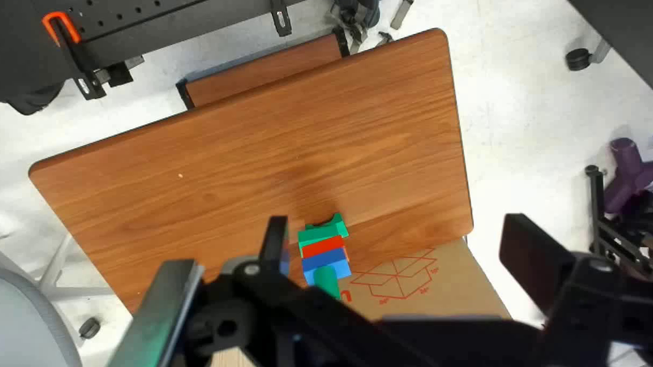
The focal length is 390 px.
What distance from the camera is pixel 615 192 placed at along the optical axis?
1.50m

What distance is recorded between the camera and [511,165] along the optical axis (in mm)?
1515

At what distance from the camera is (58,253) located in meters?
1.23

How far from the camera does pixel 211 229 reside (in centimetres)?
60.8

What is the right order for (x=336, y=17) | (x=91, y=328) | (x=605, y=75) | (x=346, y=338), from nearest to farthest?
(x=346, y=338)
(x=336, y=17)
(x=605, y=75)
(x=91, y=328)

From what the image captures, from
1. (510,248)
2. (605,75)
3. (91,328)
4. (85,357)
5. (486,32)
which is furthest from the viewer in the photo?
(85,357)

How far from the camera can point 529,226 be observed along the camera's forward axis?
142 mm

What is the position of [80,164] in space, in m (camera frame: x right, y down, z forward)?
(-0.332, -0.025, 0.535)

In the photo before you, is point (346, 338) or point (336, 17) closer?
point (346, 338)

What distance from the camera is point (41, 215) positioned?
1.33 metres

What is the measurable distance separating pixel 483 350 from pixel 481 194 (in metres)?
1.59

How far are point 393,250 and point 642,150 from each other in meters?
1.45

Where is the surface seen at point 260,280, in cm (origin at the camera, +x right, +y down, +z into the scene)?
(-1.8, 2.7, 10.9)

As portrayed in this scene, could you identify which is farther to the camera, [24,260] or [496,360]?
[24,260]

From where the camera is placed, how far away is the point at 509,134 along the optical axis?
1.46 metres

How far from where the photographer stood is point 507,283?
1.80 meters

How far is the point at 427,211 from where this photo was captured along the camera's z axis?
25.46 inches

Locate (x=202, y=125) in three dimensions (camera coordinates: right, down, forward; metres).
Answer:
(-0.167, -0.078, 0.534)

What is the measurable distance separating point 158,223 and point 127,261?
87 mm

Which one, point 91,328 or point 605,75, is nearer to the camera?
point 605,75

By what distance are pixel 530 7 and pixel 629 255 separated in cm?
100.5

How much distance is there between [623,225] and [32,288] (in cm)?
191.3

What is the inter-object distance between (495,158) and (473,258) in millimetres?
960
